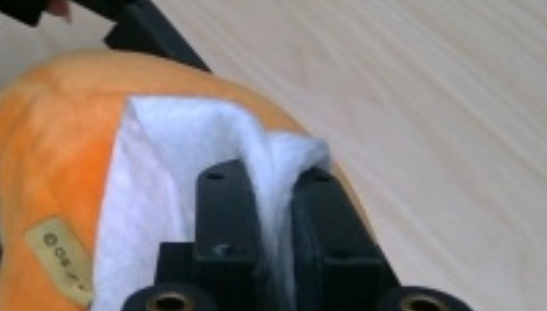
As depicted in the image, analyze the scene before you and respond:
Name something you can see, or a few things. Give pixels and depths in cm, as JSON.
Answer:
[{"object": "toy", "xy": [26, 158], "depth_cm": 11.6}, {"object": "white wipe", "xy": [171, 166], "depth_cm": 11.1}]

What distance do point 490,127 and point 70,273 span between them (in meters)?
0.228

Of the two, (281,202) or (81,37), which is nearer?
(281,202)

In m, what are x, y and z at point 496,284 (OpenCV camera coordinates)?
(0.082, 0.048, 0.233)

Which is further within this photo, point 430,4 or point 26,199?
point 430,4

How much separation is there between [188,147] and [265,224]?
0.025 metres

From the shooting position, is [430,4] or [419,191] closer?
[419,191]

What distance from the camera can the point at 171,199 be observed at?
4.27 inches

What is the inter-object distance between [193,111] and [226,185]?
2.6 centimetres

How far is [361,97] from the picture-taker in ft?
0.958

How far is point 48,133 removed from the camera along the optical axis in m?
0.117

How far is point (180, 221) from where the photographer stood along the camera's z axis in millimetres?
106

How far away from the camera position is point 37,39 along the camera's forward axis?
30.8 centimetres

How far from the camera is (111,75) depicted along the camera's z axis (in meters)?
0.138

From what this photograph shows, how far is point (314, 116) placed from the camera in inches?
11.09

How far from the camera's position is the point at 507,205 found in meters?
0.256

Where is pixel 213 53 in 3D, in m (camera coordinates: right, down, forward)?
(-0.032, -0.052, 0.306)

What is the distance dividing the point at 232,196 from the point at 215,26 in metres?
0.244
